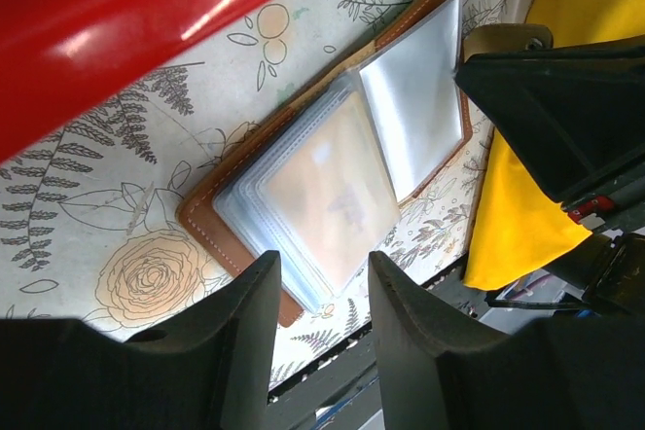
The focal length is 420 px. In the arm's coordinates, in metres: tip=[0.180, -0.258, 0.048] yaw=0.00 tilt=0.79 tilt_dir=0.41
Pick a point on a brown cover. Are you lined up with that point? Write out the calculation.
Brown cover: at (199, 218)
Spot straight below the gripper: (286, 224)
Offset right in the image: about -0.028 m
Offset up in the image: about 0.010 m
Image right, in the arm's axes = (cos(yaw), sin(yaw)) = (cos(0.00), sin(0.00)) = (1.000, 0.000)
Image up, in the arm's axes = (-sin(yaw), cos(yaw)) = (0.000, 1.000)
Move = offset right * image right + offset up * image up = -0.028 * (1.000, 0.000) + 0.010 * (0.000, 1.000) = (-0.028, 0.010) m
New position = tip + move = (0.180, -0.258) + (-0.028, 0.010) = (0.152, -0.248) m
Length of the move = sqrt((-0.028)^2 + 0.010^2) = 0.030 m
Lined up (within 0.02 m)? 0.030 >= 0.02, so no
